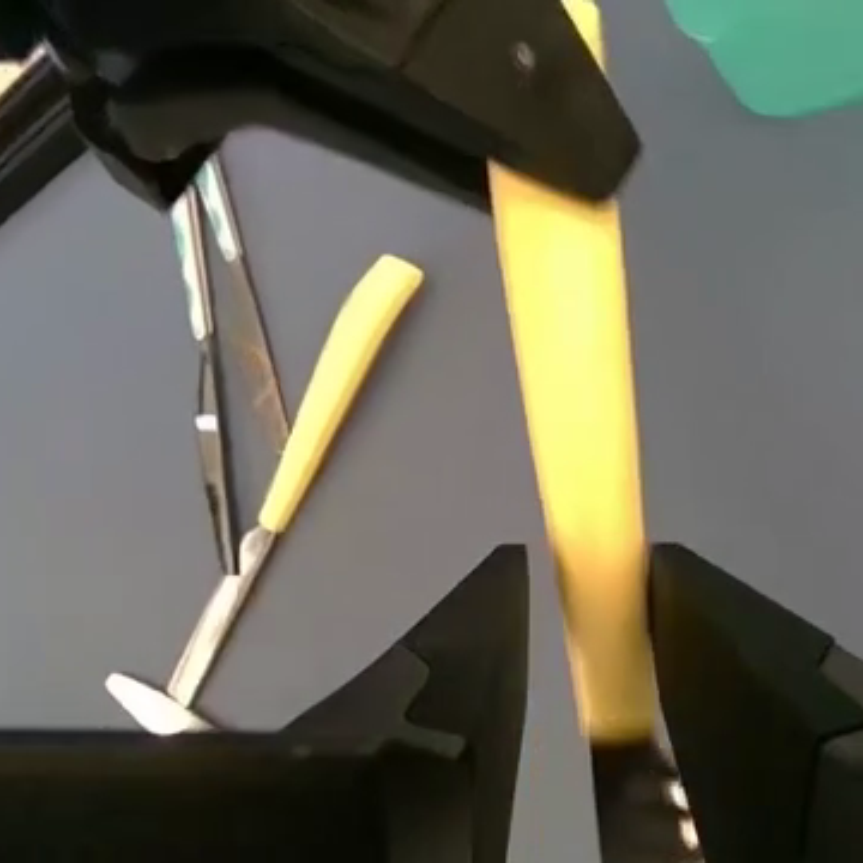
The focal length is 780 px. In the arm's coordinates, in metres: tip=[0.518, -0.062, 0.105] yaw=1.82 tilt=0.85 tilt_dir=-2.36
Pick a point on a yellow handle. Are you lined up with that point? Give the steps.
Yellow handle: pixel (564, 360)
Where the gripper would land if it went straight down: (584, 574)
Gap right in the picture ~ 0.006 m, ignoring height (the point only appears left of the landing spot because of the viewpoint)
Gap up in the picture ~ 0.024 m
Picture right, in the arm's axes = (cos(yaw), sin(yaw)) = (cos(1.82), sin(1.82)) = (-0.247, 0.969)
Picture up, in the arm's axes = (-sin(yaw), cos(yaw)) = (-0.969, -0.247)
Move = gap right * picture right + gap up * picture up = 0.006 * (-0.247, 0.969) + 0.024 * (-0.969, -0.247) = (-0.025, 0.000) m
New position = tip + move = (0.518, -0.062) + (-0.025, 0.000) = (0.493, -0.062) m
Length of the move = sqrt((-0.025)**2 + 0.000**2) = 0.025 m
Lined up (within 0.02 m)? 0.025 >= 0.02, so no
